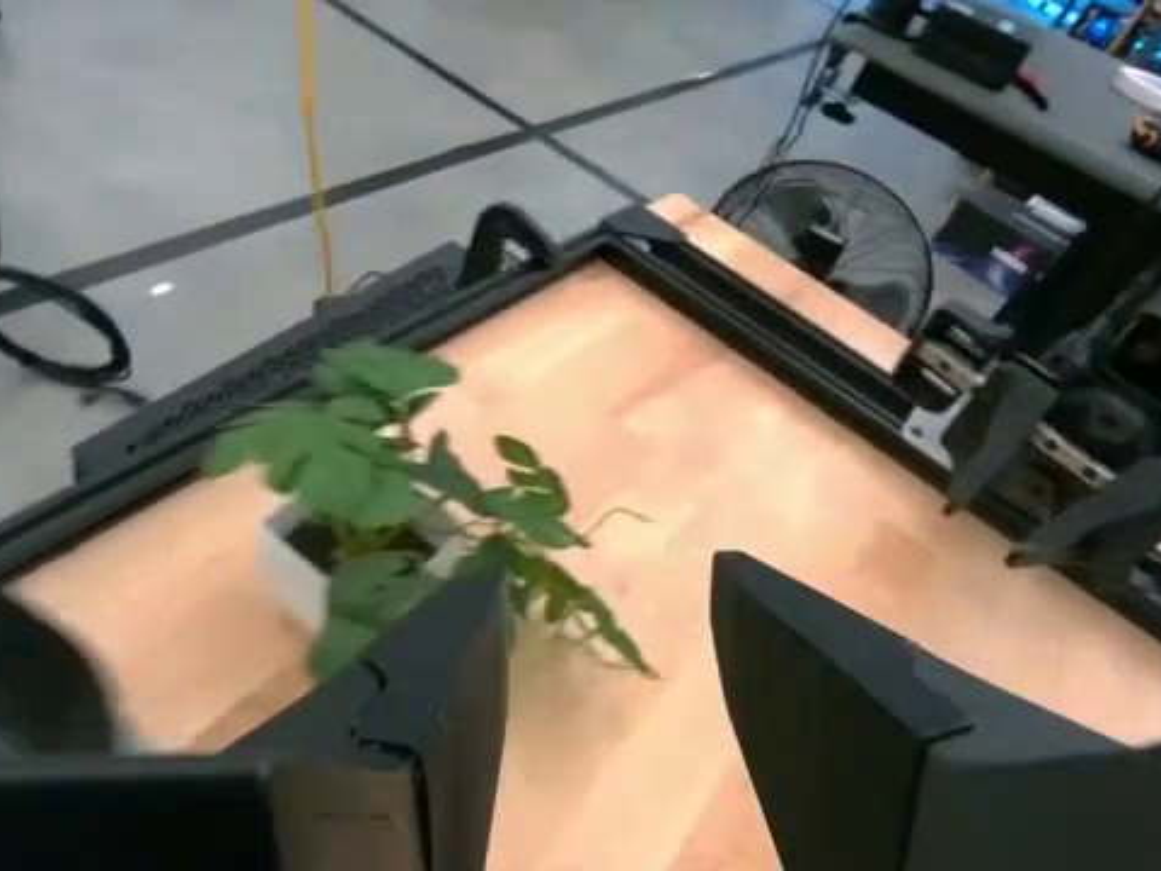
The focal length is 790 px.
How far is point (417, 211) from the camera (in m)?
2.198
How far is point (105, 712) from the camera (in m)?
0.176
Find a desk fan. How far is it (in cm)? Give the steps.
Position in the image: (806, 206)
Edge pixels: (757, 172), (930, 283)
Size in pixels = √((930 - 757)² + (283 - 172)²) = 206 px
Physical size ≈ 46.7 cm
Depth = focal length · physical size / size in pixels = 790 · 46.7 / 206 = 179.1 cm
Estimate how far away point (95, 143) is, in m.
2.010
